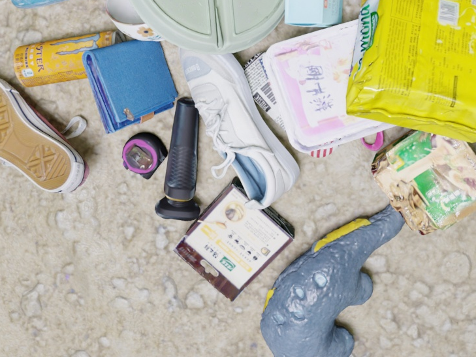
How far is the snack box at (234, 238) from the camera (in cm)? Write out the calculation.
Endpoints: (271, 207), (206, 279)
True span ≈ 13.4 cm
Span in the image = √((271 − 206)² + (279 − 207)²) = 97 px
Focal length ≈ 600 px
Distance = focal length × true span / span in the image = 600 × 13.4 / 97 = 82.9 cm
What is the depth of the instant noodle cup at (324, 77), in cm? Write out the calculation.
Endpoints: (305, 33), (343, 143)
True span ≈ 14.3 cm
Span in the image = √((343 − 305)² + (143 − 33)²) = 116 px
Distance = focal length × true span / span in the image = 600 × 14.3 / 116 = 74.0 cm
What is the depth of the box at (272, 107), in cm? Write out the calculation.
Endpoints: (246, 62), (326, 156)
True span ≈ 16.3 cm
Span in the image = √((326 − 246)² + (156 − 62)²) = 123 px
Distance = focal length × true span / span in the image = 600 × 16.3 / 123 = 79.5 cm
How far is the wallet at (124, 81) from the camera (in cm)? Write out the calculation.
Endpoints: (118, 43), (144, 121)
True span ≈ 10.5 cm
Span in the image = √((144 − 118)² + (121 − 43)²) = 82 px
Distance = focal length × true span / span in the image = 600 × 10.5 / 82 = 76.8 cm
